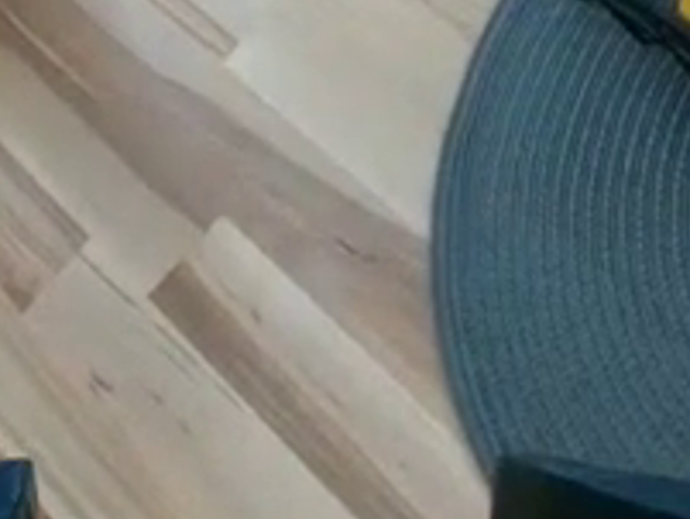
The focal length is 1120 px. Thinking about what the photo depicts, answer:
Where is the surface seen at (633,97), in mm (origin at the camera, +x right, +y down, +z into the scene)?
(96, -54, 401)

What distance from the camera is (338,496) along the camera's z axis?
39.0cm

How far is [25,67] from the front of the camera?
492mm

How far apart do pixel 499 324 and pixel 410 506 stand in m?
0.069

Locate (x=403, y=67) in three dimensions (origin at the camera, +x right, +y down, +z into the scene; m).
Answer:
(0.020, -0.072, 0.432)

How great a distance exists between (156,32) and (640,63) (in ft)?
0.642

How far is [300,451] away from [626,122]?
0.159 m

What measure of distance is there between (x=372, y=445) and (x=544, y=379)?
0.062 meters

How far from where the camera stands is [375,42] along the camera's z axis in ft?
1.440

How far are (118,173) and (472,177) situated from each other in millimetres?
147

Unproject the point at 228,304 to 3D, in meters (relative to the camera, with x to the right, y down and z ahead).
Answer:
(-0.046, 0.017, 0.426)

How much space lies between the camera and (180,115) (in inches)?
18.02

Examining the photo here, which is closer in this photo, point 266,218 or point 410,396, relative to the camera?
point 410,396

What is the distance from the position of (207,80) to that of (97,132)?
53 millimetres

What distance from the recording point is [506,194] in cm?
40.4

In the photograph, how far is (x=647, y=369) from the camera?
14.63 inches

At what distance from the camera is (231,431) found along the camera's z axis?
1.344 feet

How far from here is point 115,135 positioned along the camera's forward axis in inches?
18.29

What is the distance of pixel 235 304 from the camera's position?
0.425 m
